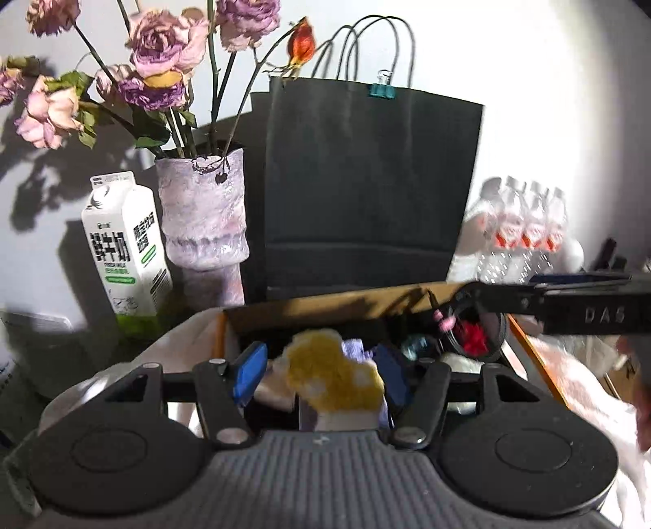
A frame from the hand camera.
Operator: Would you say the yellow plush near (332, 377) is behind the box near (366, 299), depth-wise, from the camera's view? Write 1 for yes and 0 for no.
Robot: 0
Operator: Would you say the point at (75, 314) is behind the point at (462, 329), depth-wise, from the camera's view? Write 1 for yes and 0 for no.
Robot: 1
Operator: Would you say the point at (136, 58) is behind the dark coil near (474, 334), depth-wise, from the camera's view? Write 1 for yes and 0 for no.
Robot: 0
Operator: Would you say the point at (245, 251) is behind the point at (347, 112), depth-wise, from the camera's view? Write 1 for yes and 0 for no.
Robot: 1
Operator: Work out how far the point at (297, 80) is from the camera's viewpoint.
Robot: 27.7cm
